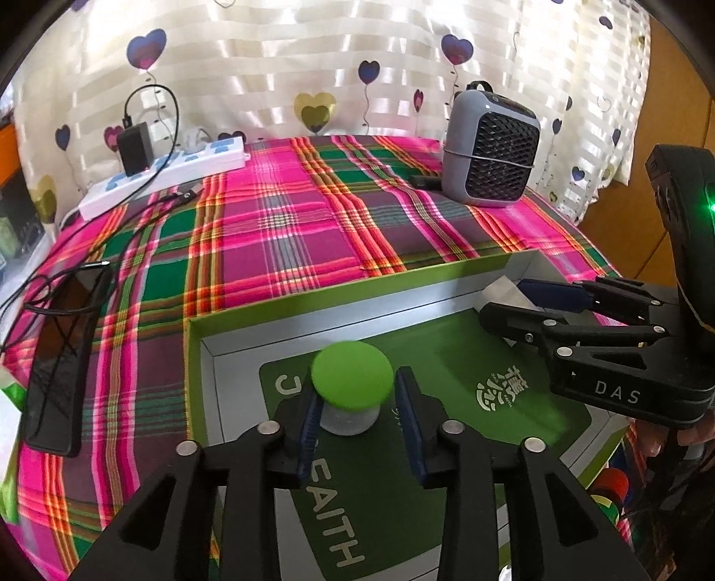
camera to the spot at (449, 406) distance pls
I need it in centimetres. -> 13 centimetres
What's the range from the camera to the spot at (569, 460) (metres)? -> 0.11 metres
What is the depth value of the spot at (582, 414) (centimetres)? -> 13 centimetres
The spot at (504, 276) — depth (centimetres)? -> 17 centimetres
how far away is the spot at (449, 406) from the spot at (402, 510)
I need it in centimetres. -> 6 centimetres
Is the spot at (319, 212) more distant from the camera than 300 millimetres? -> no
